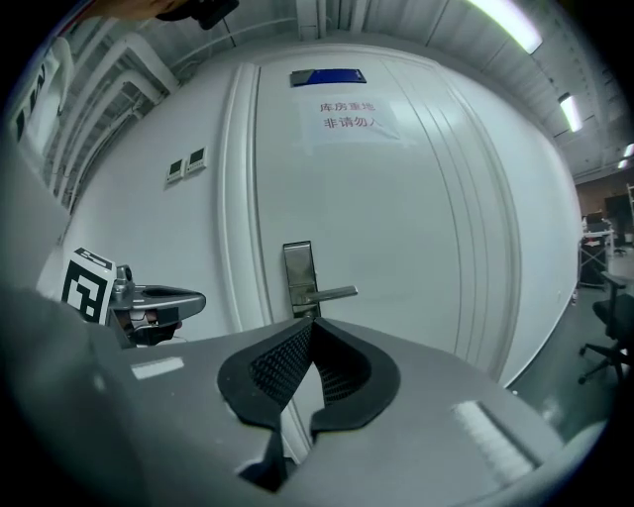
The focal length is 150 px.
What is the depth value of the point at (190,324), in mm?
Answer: Approximately 369mm.
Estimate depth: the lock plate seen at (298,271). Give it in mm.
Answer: About 349mm from the camera.
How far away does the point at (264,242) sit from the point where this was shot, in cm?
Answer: The camera is 36.2cm from the point at (264,242).
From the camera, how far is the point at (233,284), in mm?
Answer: About 351mm.
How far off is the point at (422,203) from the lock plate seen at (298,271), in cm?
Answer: Estimated: 36.9cm.
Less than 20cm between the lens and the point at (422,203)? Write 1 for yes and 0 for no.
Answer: 0
